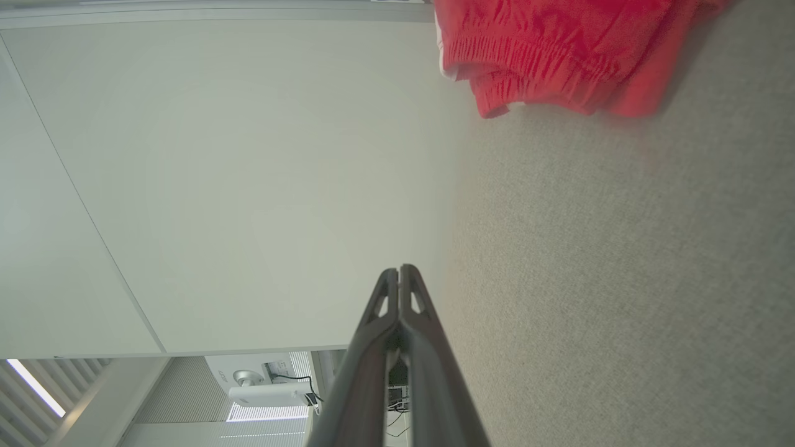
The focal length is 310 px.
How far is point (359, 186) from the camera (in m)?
0.750
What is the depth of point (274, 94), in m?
0.661
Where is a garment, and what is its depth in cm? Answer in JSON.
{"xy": [578, 54], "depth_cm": 12.8}
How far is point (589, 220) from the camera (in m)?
0.175
